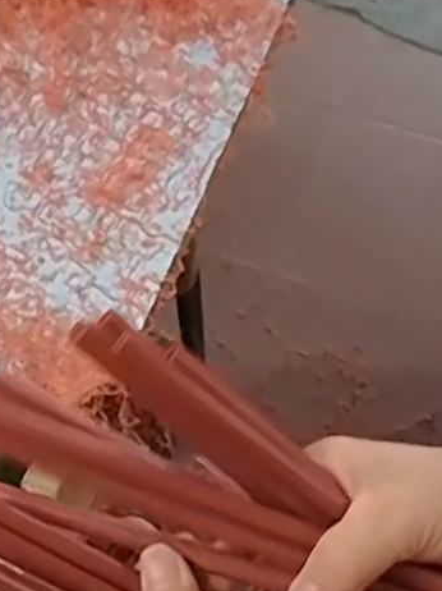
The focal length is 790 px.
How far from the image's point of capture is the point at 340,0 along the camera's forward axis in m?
1.729

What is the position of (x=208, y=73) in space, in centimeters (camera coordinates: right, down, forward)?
(-0.8, -13.8, 52.0)

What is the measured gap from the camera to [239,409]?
284mm

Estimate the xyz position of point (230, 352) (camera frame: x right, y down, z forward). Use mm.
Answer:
(15, 98, 1312)

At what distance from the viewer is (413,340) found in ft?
4.207

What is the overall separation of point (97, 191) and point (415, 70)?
1.283 m

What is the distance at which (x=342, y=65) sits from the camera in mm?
1611

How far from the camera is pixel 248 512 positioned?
0.289m

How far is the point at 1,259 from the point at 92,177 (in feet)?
0.245

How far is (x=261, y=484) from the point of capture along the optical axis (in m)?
0.286

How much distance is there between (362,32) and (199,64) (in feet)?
4.082

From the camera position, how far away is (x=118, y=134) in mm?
494

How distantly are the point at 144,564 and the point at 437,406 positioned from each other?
40.01 inches

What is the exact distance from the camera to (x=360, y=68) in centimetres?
160.7

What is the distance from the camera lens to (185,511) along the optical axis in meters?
0.287

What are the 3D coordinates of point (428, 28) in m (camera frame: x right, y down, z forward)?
(0.416, -0.527, 1.667)
